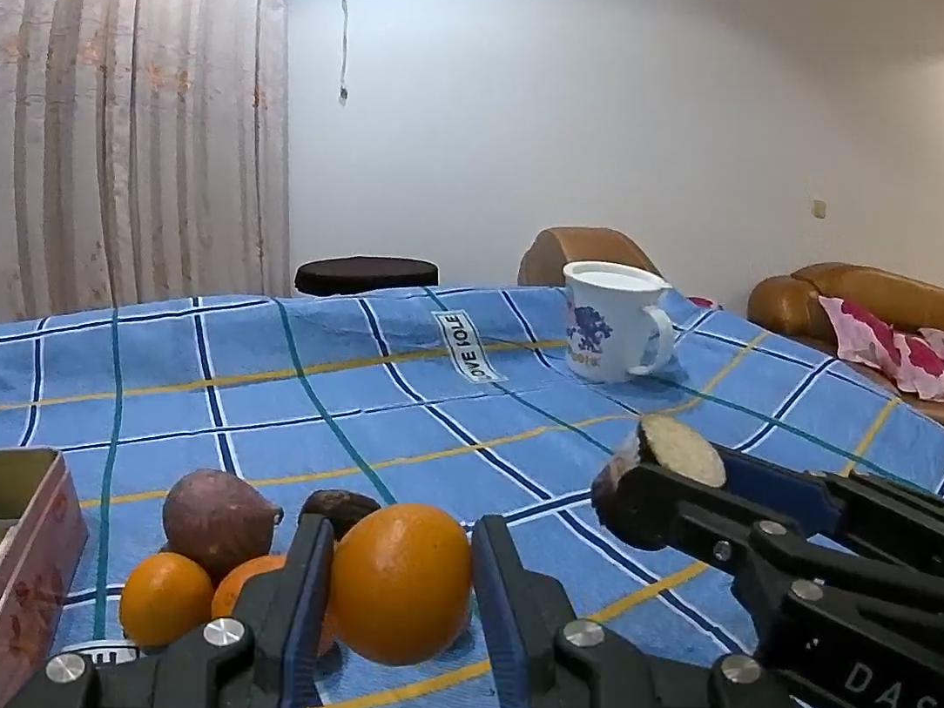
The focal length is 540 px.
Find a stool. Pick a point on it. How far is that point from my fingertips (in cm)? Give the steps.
Where the fingertips would meet: pixel (395, 532), depth ≈ 13.1 cm
Stool: pixel (346, 273), depth ≈ 219.8 cm
Ahead = object depth - fingertip depth = 219.8 - 13.1 = 206.7 cm
Right of the fingertips ≈ -21.1 cm
Down from the fingertips ≈ -53.2 cm
Straight-line distance = √(ahead² + right² + down²) = √(206.7² + (-21.1)² + (-53.2)²) = 214.5 cm
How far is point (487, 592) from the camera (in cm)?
9.8
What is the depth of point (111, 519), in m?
0.253
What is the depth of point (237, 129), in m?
2.016
